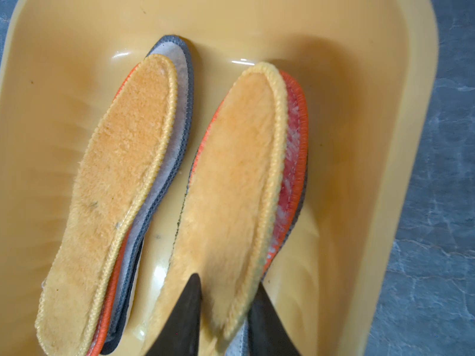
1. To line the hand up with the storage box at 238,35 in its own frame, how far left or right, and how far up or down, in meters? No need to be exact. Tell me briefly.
Shift 0.01 m to the right and 0.10 m up.
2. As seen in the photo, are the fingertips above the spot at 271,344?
Yes.
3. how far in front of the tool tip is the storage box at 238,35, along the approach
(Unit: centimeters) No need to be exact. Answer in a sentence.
The gripper's remaining advance to be level with the storage box at 238,35 is 10 cm.
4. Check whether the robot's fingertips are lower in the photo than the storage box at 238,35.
Yes.
